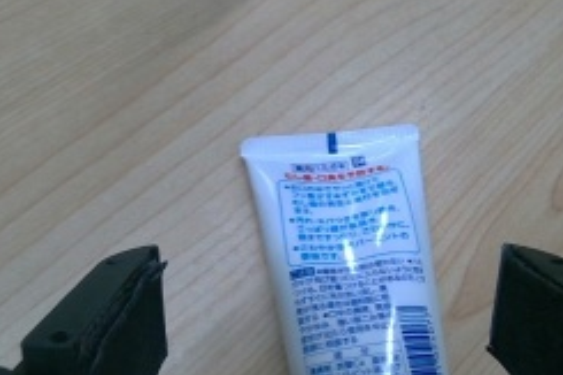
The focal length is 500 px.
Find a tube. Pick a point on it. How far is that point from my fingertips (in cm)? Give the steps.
Where the fingertips would meet: at (320, 281), depth ≈ 11.4 cm
Tube: at (355, 318), depth ≈ 13.9 cm
Ahead = object depth − fingertip depth = 13.9 − 11.4 = 2.5 cm
Right of the fingertips ≈ 1.2 cm
Down from the fingertips ≈ 1.2 cm
Straight-line distance = √(ahead² + right² + down²) = √(2.5² + 1.2² + 1.2²) = 3.0 cm
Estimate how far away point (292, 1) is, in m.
0.192
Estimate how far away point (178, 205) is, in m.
0.171
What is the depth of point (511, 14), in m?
0.197
